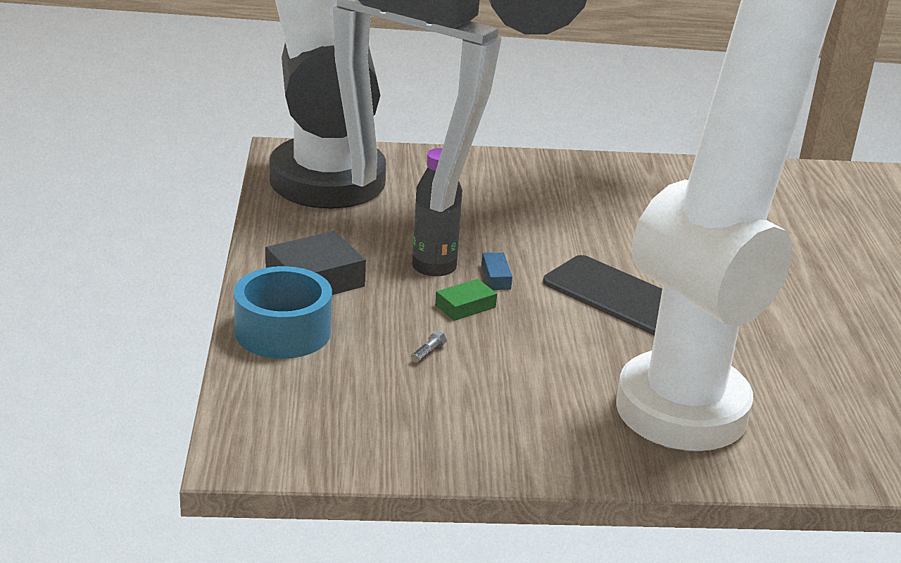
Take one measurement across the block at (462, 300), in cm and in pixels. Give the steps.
Actual span ≈ 6.1 cm
Opposite edges: (438, 308), (493, 290)
Apparent span = √((493 - 438)² + (308 - 290)²) = 58 px
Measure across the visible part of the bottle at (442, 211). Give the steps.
Actual span ≈ 4.8 cm
Opposite edges: (415, 210), (460, 213)
Apparent span = √((460 - 415)² + (213 - 210)²) = 45 px
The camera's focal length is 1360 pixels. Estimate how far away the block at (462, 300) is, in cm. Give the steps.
Depth = focal length · actual span / apparent span = 1360 · 6.1 / 58 = 143.0 cm
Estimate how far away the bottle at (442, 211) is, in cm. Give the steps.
Depth = focal length · actual span / apparent span = 1360 · 4.8 / 45 = 145.1 cm
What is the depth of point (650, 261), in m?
1.192
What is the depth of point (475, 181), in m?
1.678
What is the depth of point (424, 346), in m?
1.332
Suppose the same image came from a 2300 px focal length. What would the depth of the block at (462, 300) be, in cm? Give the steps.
Depth = focal length · actual span / apparent span = 2300 · 6.1 / 58 = 241.9 cm
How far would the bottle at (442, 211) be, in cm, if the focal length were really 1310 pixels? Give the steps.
Depth = focal length · actual span / apparent span = 1310 · 4.8 / 45 = 139.7 cm
